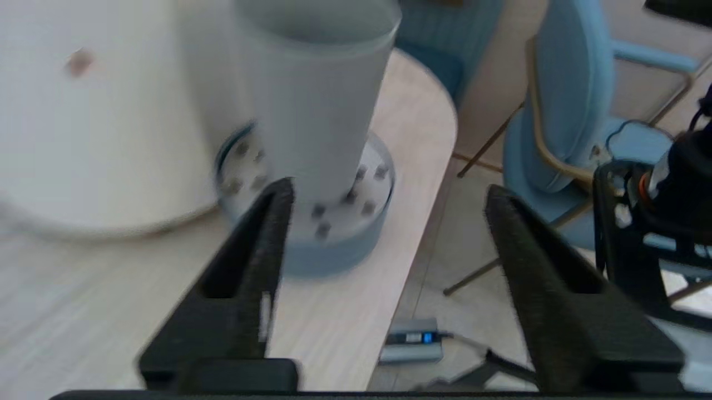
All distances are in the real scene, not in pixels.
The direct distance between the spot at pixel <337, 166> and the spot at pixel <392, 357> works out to 80.6 centimetres.
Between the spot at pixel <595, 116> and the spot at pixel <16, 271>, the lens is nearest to the spot at pixel <16, 271>.
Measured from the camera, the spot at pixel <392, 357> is 90.0 centimetres away.
